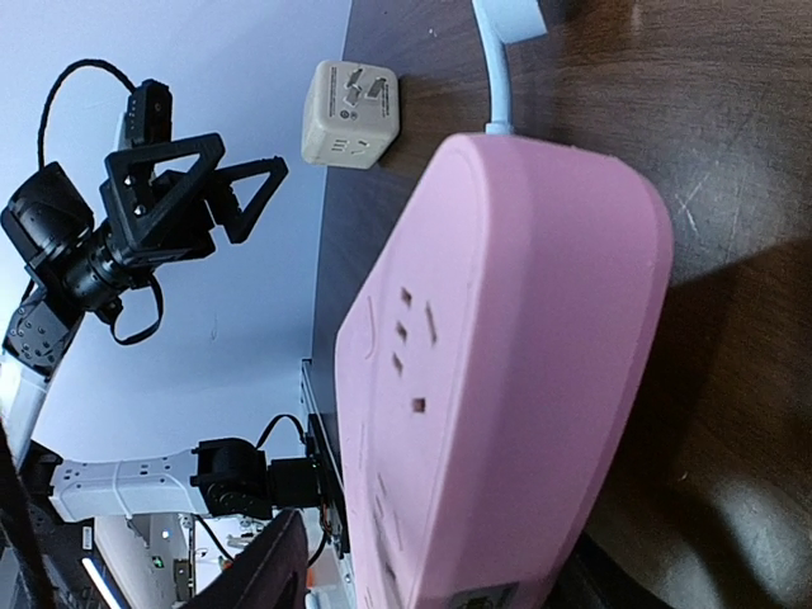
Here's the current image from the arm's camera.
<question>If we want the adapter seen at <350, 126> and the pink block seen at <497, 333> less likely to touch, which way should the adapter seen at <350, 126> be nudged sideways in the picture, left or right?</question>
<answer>Left</answer>
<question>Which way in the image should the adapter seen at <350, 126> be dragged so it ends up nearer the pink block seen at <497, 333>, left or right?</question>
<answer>Right</answer>
